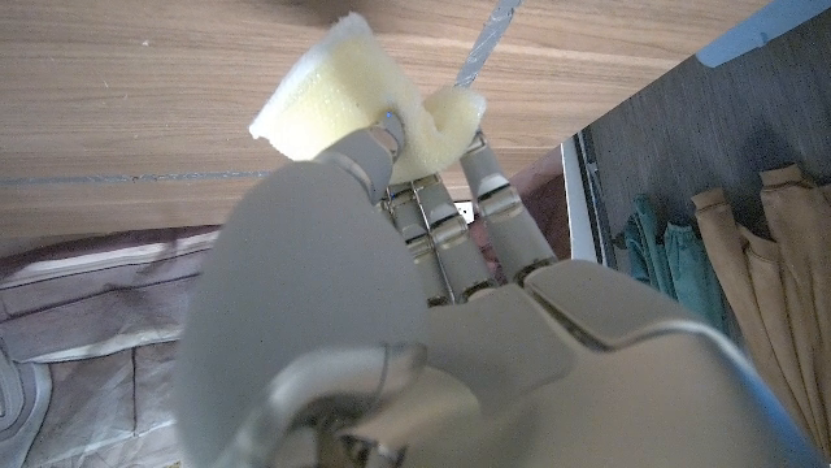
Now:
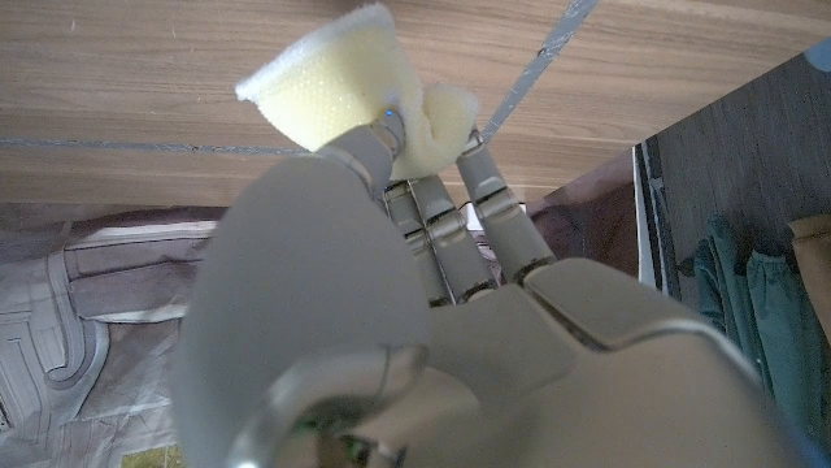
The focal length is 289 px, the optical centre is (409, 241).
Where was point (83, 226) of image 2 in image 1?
[7, 263]
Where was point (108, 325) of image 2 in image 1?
[49, 366]
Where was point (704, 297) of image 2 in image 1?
[634, 265]
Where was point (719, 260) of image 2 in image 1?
[644, 233]
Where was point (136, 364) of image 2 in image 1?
[88, 402]
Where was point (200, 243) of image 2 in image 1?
[148, 268]
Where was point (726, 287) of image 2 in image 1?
[650, 255]
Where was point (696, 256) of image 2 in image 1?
[626, 231]
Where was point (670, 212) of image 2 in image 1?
[604, 192]
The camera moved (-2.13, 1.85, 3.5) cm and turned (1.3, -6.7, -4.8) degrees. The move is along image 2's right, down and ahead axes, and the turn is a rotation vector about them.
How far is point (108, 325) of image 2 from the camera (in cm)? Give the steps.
Match in image 1: (49, 366)
Lens distortion: small, but non-square pixels can throw off triangulation
Estimated depth ~ 58.9 cm
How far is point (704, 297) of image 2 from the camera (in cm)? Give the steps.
Match in image 1: (634, 265)
Lens distortion: small
Corrected for the turn = (634, 265) rotated by (-1.3, 6.7, 4.8) degrees = (691, 297)
Shift in x = 691 - 704 = -13 px
Pixels from centre = 691 - 409 = 282 px
Depth = (focal length * move right - pixels from centre * move ahead) / shift = (289 * (-2.13) - 282 * 3.5) / (-13) = (-615.57 - 987) / (-13) = -1602.57 / (-13) = 123.3 cm
